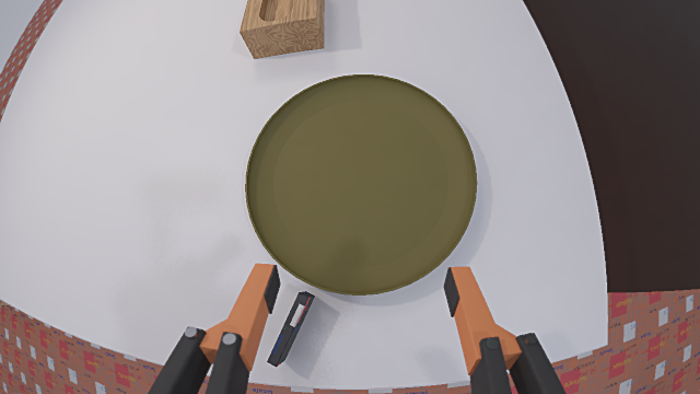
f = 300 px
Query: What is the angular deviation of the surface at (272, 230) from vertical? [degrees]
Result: 67
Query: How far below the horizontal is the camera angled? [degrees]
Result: 74
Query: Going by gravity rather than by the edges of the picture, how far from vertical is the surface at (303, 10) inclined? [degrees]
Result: 90
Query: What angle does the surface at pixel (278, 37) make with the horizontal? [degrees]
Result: 90
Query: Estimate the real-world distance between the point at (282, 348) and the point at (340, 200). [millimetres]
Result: 110
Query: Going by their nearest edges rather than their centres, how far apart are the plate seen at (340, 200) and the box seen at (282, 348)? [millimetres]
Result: 7
